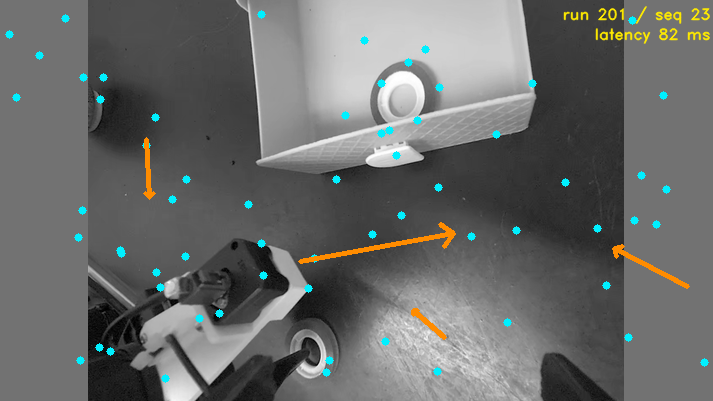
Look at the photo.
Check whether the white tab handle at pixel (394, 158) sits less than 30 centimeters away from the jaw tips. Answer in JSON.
{"estimate": true}
